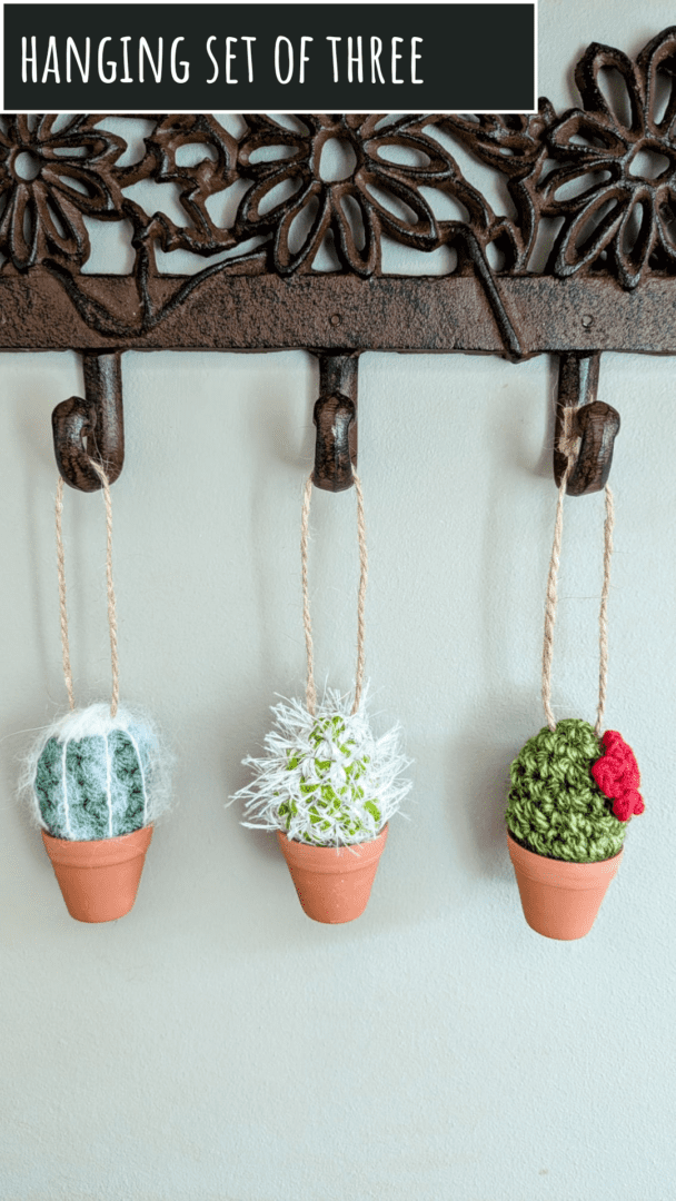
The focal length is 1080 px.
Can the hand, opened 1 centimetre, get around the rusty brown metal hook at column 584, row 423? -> no
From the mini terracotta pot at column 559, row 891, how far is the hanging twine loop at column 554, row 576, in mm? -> approx. 115 millimetres
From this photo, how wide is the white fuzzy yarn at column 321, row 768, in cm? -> approx. 6.7 centimetres
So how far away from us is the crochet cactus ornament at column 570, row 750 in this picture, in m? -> approx. 0.392 metres
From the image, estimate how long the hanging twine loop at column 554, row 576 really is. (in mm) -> approx. 122 millimetres
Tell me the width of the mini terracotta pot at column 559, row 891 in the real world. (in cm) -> approx. 3.4 centimetres
